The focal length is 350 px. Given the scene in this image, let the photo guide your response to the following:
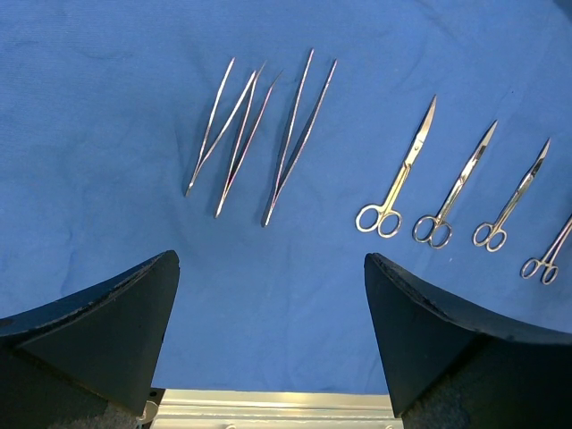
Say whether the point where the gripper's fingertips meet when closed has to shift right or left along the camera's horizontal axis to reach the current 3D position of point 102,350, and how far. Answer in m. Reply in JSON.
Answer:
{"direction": "left", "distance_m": 0.041}

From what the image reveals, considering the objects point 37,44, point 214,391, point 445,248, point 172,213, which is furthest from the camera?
point 445,248

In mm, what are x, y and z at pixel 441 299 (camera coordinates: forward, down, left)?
(92, 22, -42)

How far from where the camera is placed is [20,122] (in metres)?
0.209

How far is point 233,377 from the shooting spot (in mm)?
343

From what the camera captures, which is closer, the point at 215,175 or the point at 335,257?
the point at 215,175

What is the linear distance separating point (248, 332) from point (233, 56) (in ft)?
0.775

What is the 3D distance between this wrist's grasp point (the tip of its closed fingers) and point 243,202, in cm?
13.5

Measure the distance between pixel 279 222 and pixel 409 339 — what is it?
206 mm

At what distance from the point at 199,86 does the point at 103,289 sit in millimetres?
174

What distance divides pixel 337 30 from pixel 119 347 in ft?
0.808

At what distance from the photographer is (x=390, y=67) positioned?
277mm

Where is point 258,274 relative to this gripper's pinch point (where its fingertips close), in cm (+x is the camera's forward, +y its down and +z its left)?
(16.0, 3.2, 1.7)

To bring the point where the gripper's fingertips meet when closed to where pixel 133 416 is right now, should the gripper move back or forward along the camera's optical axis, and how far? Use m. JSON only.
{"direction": "back", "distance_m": 0.044}

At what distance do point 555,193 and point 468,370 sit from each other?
449 mm

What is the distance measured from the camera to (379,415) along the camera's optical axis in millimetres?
462

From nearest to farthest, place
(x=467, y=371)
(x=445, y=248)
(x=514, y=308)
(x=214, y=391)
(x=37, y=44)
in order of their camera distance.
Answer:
1. (x=467, y=371)
2. (x=37, y=44)
3. (x=214, y=391)
4. (x=445, y=248)
5. (x=514, y=308)

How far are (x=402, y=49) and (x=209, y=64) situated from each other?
0.152 metres

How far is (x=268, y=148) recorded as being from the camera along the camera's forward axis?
26.9cm

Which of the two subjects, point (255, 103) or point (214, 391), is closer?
point (255, 103)

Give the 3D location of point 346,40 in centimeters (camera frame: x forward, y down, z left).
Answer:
(25.7, -13.1, -4.6)

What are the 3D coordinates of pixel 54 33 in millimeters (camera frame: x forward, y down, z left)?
(199, -106, 131)

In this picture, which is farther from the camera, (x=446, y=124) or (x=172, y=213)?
(x=446, y=124)

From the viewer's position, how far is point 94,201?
240 mm

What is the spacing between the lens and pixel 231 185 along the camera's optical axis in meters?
0.270

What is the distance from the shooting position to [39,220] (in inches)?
9.16

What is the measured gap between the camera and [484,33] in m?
0.294
